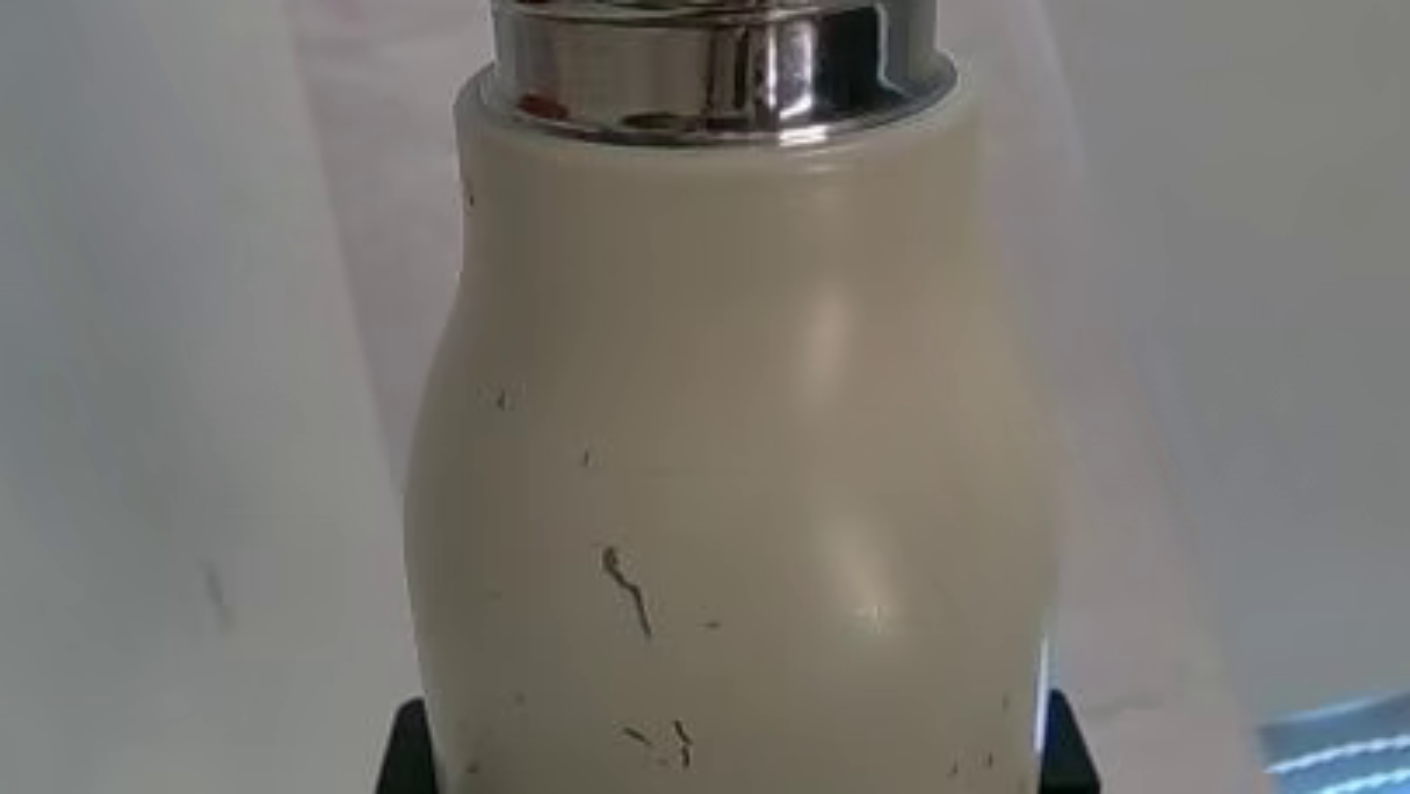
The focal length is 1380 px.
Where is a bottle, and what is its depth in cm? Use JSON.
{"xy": [732, 496], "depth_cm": 12.0}
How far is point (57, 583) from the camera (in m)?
0.303
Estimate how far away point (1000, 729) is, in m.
0.140
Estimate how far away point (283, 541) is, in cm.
42.7
